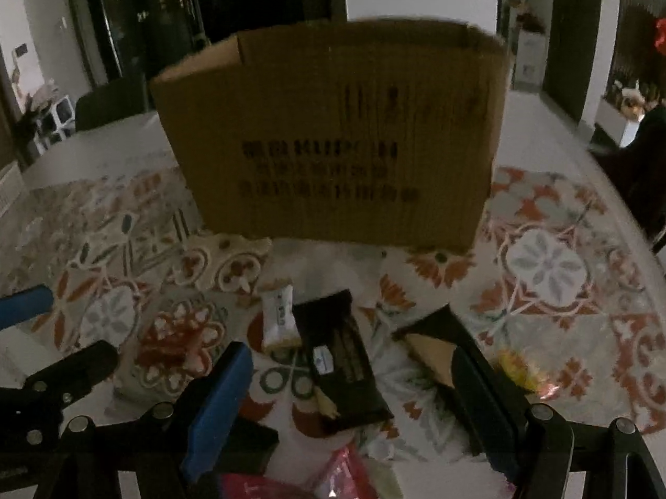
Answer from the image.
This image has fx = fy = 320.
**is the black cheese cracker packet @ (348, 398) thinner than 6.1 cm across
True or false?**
true

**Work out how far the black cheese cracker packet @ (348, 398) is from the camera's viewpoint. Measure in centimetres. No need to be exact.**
16 cm

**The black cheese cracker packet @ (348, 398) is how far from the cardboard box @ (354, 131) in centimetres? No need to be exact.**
15 cm

